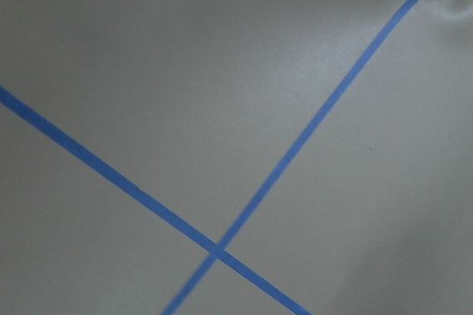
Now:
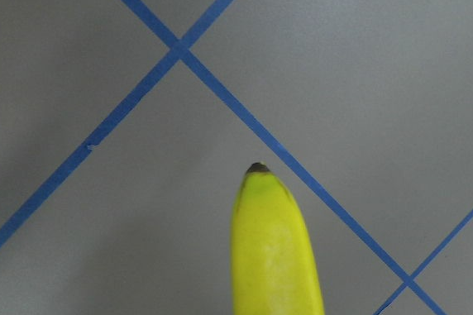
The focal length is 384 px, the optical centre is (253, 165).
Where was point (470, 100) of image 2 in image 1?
[456, 239]
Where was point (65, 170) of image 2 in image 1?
out of view
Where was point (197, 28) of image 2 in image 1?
[231, 234]
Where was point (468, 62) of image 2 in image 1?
[449, 211]
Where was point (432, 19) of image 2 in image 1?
[414, 186]
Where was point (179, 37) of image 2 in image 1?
[217, 243]
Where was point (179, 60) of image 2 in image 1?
[217, 259]
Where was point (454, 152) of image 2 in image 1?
[450, 284]
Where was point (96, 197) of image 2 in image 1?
out of view
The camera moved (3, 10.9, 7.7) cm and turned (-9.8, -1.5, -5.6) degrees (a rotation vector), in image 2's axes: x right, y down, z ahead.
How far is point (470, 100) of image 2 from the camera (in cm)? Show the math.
Same point in image 1: (456, 239)
Lens distortion: small
Corrected for the turn = (456, 239) rotated by (9.8, 1.5, 5.6) degrees = (459, 193)
Disparity in y = 193 - 100 = 93 px
Pixels from centre = 193 - 165 = 28 px
Depth = (focal length * move down - pixels from centre * move ahead) / disparity = (384 * 10.9 - 28 * 7.7) / 93 = (4185.6 - 215.6) / 93 = 3970 / 93 = 42.7 cm
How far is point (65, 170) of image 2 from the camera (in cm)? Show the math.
Same point in image 1: out of view, so can't triangulate
Estimated depth ~ 30.5 cm
